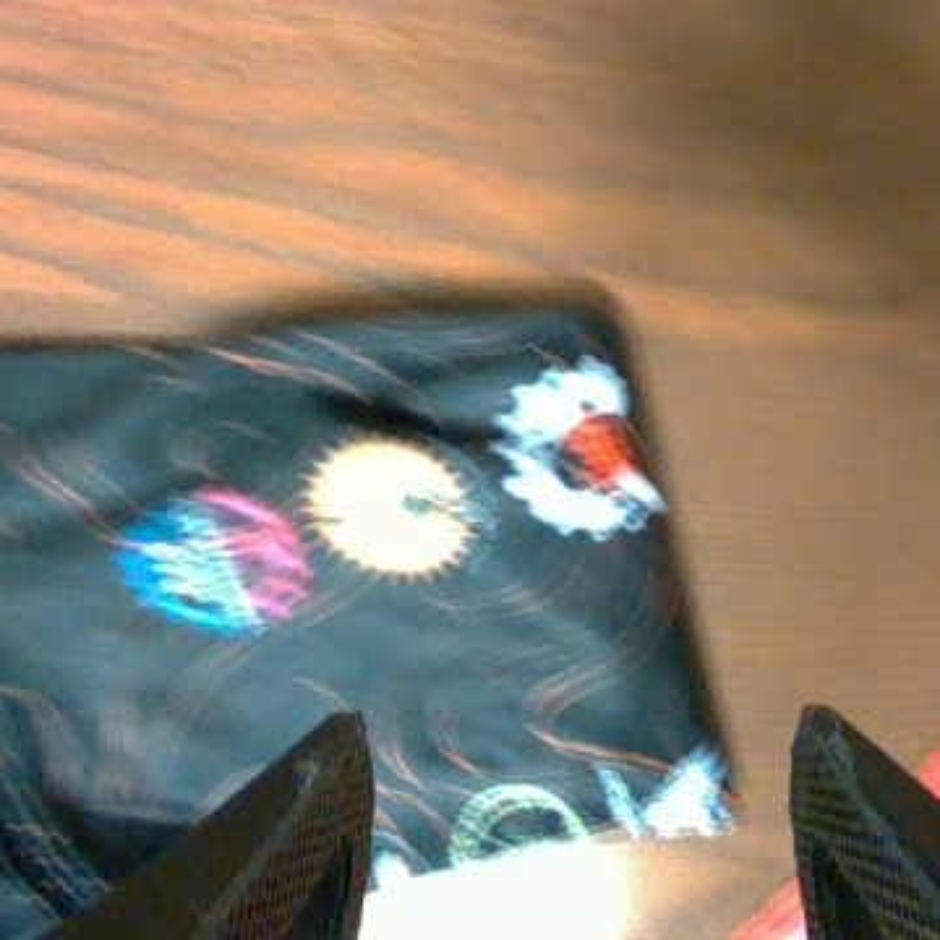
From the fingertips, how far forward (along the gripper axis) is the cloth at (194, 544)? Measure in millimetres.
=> Estimated 147 millimetres.
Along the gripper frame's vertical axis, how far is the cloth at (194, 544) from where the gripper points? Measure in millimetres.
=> You'd move 55 millimetres down.
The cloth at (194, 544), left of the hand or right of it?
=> That's left.
